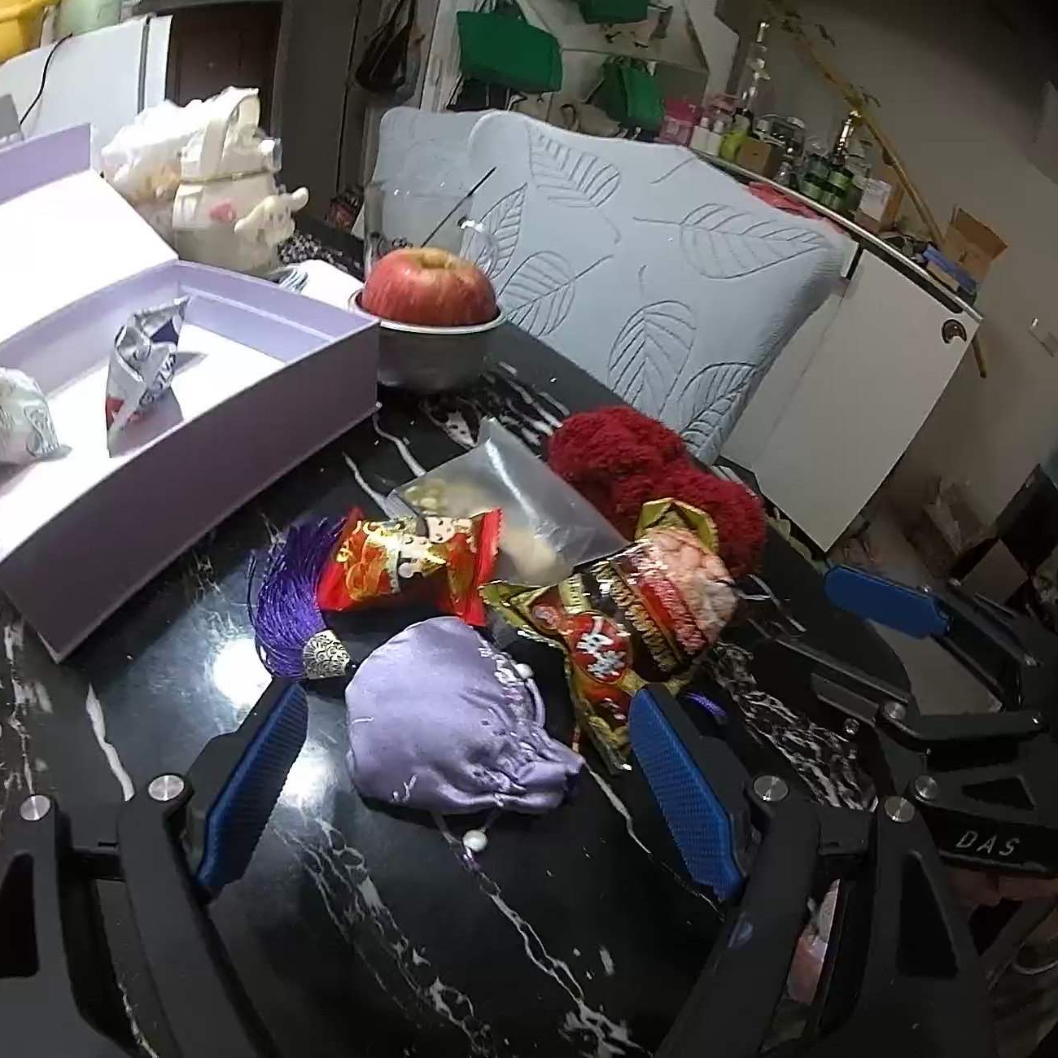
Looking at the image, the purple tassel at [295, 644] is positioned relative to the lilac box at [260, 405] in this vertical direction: down.
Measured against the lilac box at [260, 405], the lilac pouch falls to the right in the image.
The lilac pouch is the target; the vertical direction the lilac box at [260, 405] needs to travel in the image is down.
